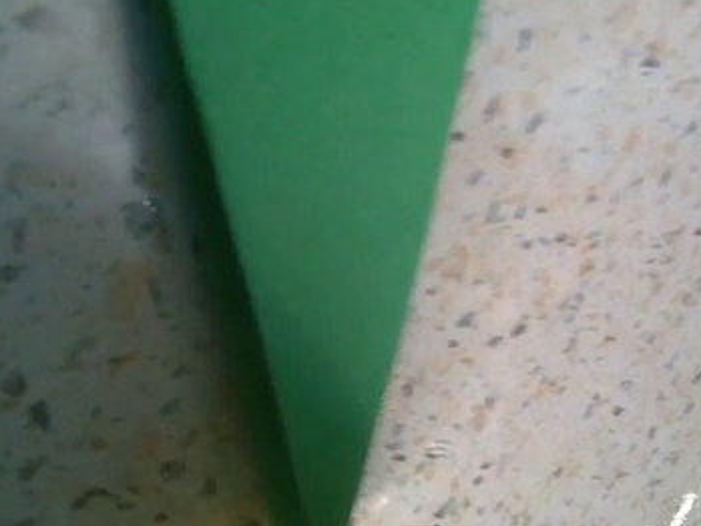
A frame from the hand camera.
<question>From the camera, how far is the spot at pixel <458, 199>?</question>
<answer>roughly 8.8 centimetres</answer>
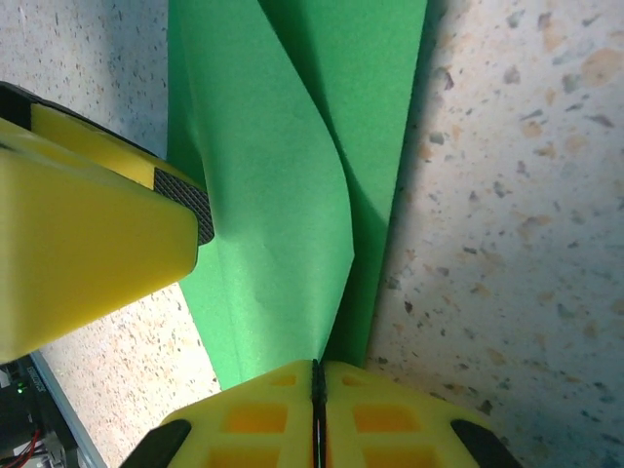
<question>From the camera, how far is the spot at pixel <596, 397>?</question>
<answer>roughly 6.2 centimetres</answer>
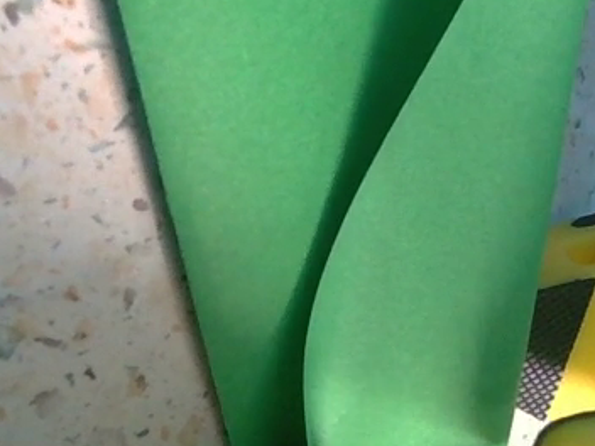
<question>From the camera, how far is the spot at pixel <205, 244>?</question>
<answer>roughly 7.2 centimetres</answer>
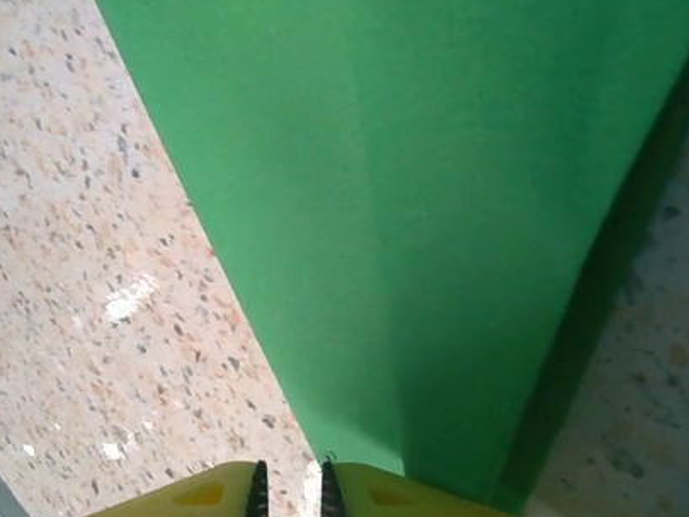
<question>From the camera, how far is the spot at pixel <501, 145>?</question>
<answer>roughly 7.6 centimetres</answer>
